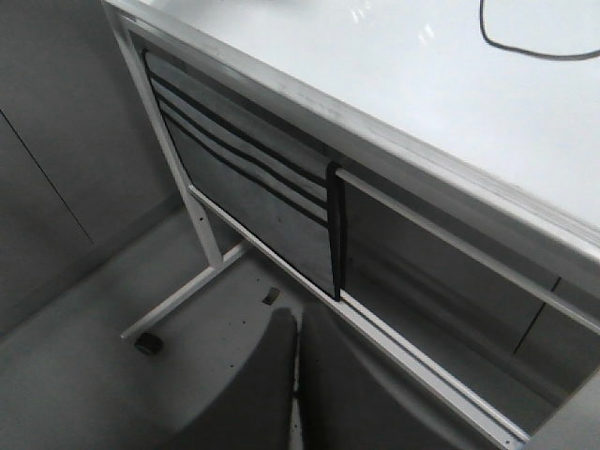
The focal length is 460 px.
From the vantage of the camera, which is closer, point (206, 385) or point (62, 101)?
point (62, 101)

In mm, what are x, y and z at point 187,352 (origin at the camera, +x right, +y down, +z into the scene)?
(-288, 342, 1144)

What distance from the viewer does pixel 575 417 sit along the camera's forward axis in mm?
460

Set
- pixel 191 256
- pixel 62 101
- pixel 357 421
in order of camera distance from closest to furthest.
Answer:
pixel 357 421 → pixel 62 101 → pixel 191 256

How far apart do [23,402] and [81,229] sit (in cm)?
43.2

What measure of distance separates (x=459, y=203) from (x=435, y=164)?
0.04 metres

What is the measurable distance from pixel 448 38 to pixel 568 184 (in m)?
0.13

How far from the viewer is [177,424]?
1.04 m

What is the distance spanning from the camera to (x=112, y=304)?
1.25 meters

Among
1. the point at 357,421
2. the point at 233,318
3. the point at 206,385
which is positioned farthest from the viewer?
the point at 233,318

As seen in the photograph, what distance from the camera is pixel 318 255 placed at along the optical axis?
2.147ft

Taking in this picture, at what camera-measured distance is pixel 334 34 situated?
38.2cm

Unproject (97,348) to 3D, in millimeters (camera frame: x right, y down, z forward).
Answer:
(-526, 338, 1176)

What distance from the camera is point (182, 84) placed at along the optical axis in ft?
2.15

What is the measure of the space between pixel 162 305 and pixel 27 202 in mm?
391

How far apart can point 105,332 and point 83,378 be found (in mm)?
119

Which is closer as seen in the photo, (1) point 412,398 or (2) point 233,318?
(1) point 412,398

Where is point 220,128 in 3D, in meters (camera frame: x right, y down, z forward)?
(-0.116, -0.120, 0.639)

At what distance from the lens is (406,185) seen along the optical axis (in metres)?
0.40

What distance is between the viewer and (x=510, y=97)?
30.2cm

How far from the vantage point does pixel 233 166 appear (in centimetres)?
68.4

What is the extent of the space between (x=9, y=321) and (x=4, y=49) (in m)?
0.69

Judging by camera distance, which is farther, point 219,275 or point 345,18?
point 219,275
